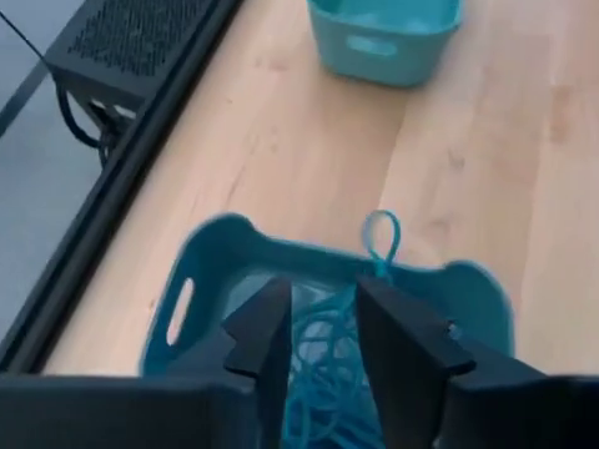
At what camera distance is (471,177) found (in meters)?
0.268

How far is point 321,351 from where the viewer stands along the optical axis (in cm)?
22.4

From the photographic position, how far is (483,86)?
29.7 cm

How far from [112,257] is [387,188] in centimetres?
18.4

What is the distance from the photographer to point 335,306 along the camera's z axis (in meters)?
0.233

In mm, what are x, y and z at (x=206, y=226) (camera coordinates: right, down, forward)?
(-45, 1, 196)

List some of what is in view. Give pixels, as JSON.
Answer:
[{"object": "blue rubber band", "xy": [381, 237]}]

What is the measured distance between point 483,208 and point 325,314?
0.123m

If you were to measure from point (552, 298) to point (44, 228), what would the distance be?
135.6 cm

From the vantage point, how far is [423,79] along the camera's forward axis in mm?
296

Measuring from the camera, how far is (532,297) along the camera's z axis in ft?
0.772

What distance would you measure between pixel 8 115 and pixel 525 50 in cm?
165.2

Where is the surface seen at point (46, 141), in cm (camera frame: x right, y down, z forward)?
(-86.1, -28.2, 134.7)

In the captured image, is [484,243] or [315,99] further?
[315,99]

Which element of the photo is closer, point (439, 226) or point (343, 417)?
point (343, 417)

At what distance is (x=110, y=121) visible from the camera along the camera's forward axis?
2.656 feet

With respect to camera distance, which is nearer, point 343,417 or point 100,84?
point 343,417

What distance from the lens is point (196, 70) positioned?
31.1 cm
